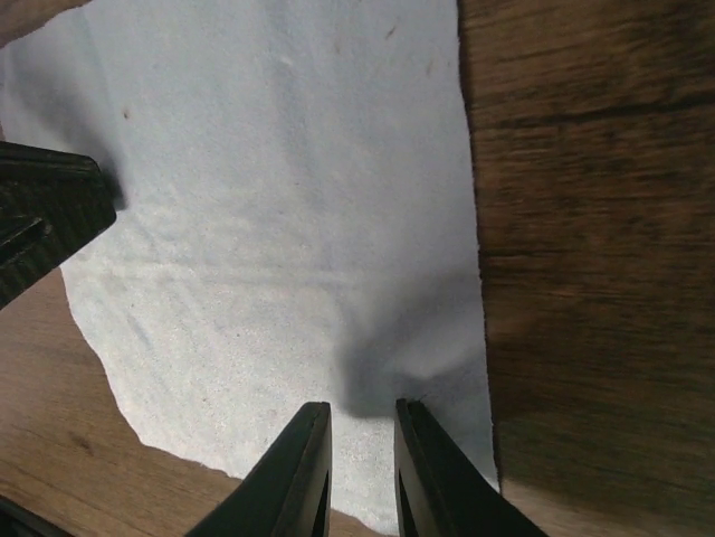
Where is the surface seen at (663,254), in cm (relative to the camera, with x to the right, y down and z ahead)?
(4.3, -0.2, 6.0)

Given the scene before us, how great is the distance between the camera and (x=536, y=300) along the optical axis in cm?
7.1

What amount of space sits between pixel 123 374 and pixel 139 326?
0.097 feet

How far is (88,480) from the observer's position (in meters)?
0.21

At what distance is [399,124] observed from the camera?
72 millimetres

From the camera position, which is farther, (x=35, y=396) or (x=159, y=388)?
(x=35, y=396)

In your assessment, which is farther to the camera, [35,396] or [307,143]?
[35,396]

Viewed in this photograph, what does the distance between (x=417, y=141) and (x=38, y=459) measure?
10.78 inches

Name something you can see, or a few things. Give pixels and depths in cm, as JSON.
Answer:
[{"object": "cloth", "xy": [268, 201], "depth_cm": 9.1}]

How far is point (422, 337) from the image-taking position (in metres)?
0.09

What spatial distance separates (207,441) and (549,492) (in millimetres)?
103

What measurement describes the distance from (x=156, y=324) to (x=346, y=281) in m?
0.07

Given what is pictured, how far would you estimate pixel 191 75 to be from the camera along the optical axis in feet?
0.29

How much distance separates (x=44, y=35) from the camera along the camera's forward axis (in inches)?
4.12

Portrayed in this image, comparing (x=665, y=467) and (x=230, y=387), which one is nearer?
(x=665, y=467)

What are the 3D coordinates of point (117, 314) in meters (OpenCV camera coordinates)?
(-0.075, 0.015, 0.136)

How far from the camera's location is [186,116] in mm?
93

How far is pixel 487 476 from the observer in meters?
0.09
